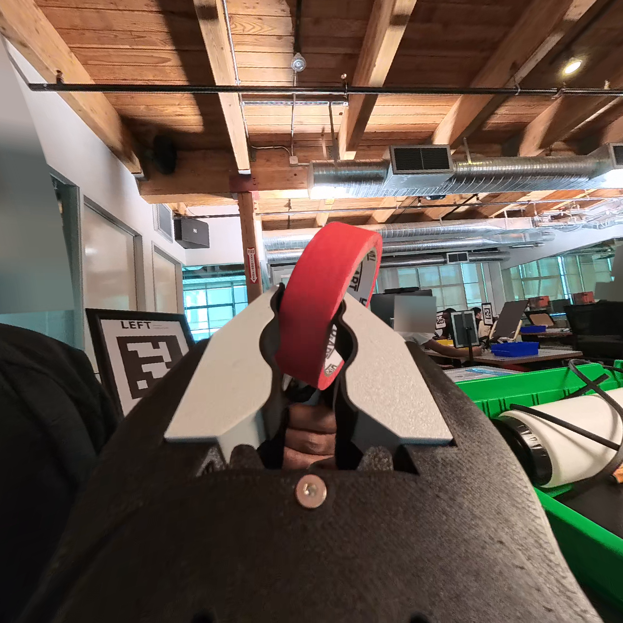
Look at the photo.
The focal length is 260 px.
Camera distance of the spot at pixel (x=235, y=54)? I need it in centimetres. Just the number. 218.2
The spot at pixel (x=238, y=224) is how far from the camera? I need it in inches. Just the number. 174.8
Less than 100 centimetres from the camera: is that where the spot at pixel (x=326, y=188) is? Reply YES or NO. NO.
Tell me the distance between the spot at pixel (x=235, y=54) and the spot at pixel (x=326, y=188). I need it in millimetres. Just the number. 1327
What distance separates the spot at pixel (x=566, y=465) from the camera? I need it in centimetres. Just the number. 24.3
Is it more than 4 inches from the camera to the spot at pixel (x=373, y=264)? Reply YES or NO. YES.
